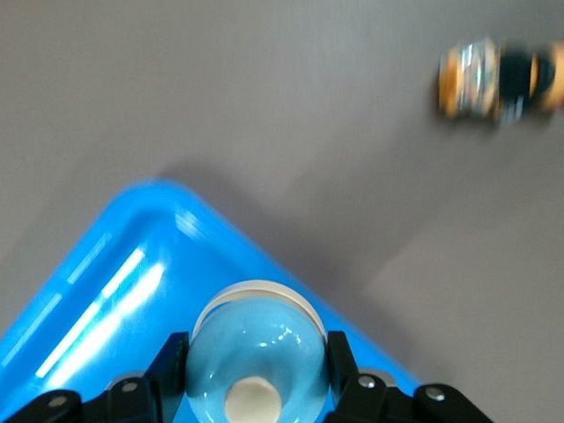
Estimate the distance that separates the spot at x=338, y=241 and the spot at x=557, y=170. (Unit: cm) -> Somewhere around 15.2 cm.
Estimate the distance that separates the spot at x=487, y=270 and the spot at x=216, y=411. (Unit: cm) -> Somewhere around 20.6 cm.
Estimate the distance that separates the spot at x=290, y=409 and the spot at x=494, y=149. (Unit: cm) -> Somewhere around 20.7 cm.
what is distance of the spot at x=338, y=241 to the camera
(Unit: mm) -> About 244 mm.
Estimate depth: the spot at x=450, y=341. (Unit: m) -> Close to 0.252 m.
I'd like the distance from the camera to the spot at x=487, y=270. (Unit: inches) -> Around 9.7 in.
